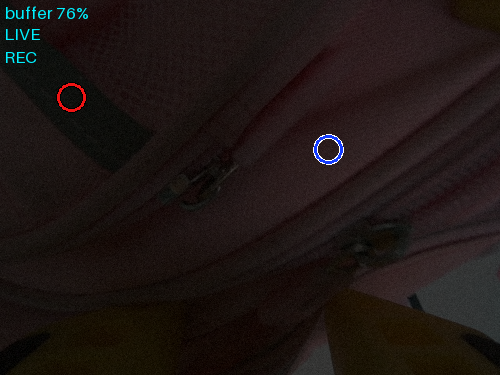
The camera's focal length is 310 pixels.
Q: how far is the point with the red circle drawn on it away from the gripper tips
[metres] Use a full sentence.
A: Distance from the claw tips to the point with the red circle drawn on it is estimated at 0.073 metres.
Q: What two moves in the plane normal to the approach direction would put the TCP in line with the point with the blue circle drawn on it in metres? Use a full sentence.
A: To face the point with the blue circle drawn on it head-on, the hand should translate 0.016 metres right and 0.050 metres up.
